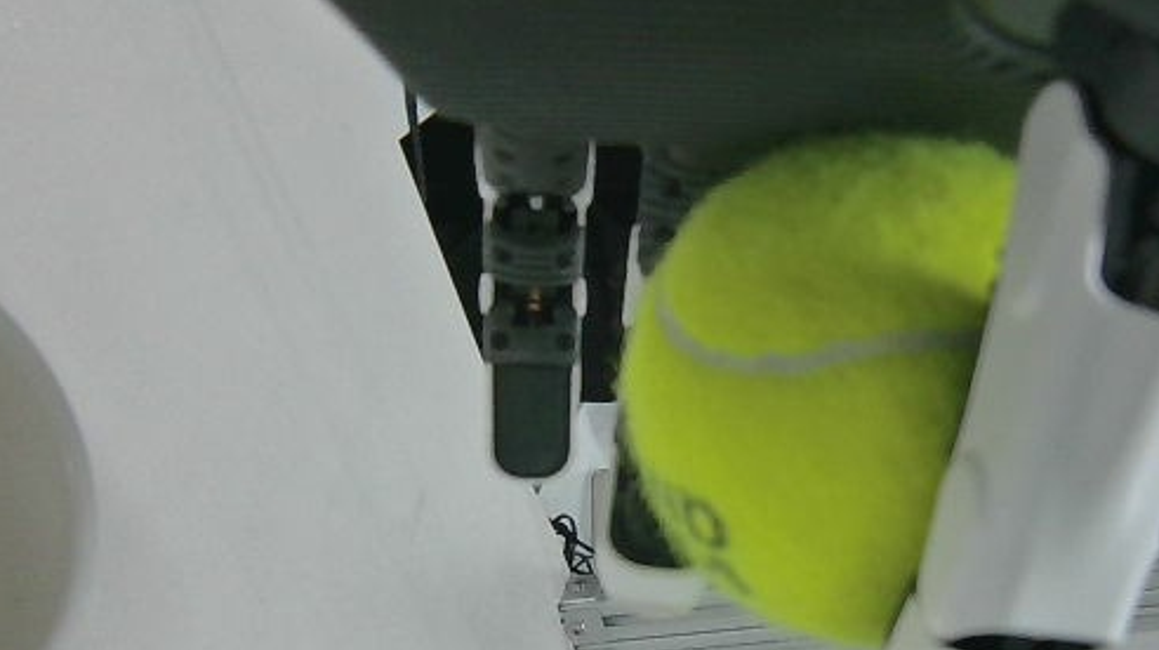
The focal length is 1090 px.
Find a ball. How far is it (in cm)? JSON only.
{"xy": [802, 408], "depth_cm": 10.0}
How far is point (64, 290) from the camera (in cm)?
33.5
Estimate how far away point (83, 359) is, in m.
0.339
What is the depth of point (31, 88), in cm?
33.2
